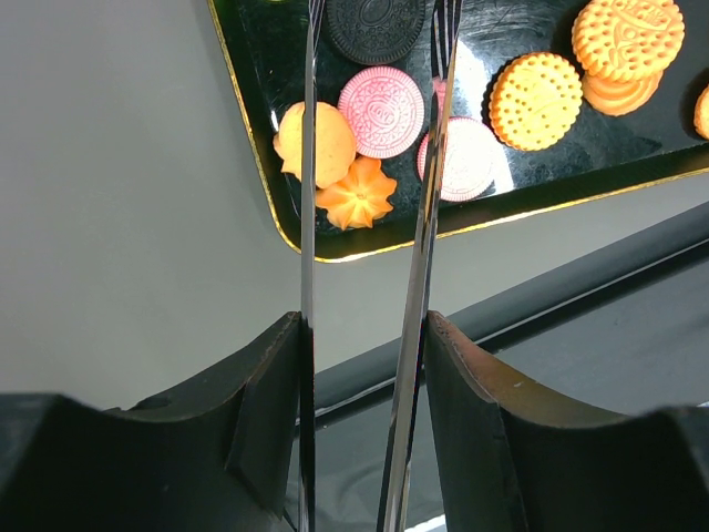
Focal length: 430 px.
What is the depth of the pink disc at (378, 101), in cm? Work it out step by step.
Real size ≈ 4.4 cm
Endpoints: (364, 70), (403, 151)
Apparent size = √((403 - 364)² + (151 - 70)²) = 90 px
Depth = focal length · real size / apparent size = 430 · 4.4 / 90 = 21.0 cm
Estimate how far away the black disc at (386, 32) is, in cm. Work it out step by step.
Real size ≈ 4.8 cm
Endpoints: (324, 32), (420, 32)
Apparent size = 420 - 324 = 96 px
Depth = focal length · real size / apparent size = 430 · 4.8 / 96 = 21.5 cm
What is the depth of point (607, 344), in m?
0.298
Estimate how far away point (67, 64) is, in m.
0.206
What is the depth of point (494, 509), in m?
0.070
